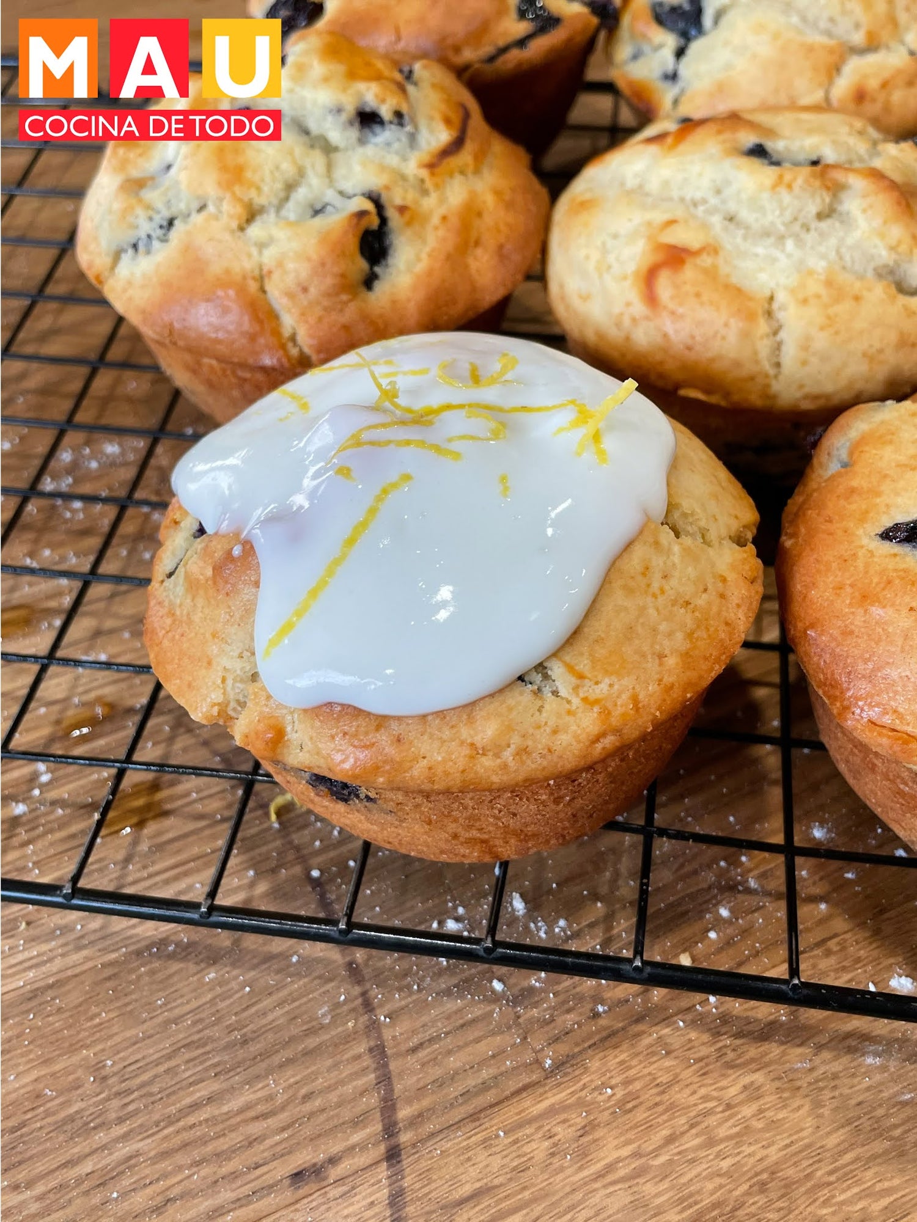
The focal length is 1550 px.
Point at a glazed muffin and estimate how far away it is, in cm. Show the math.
Pixel: (493, 581)
Endpoints: (150, 596), (757, 591)
Size in the image = sqrt((757 - 150)^2 + (596 - 591)^2) = 607 px
Real size ≈ 8.2 cm
Distance = focal length * real size / size in the image = 1550 * 8.2 / 607 = 20.9 cm
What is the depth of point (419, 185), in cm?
25.9
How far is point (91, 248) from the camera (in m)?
0.266
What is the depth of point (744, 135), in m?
0.250
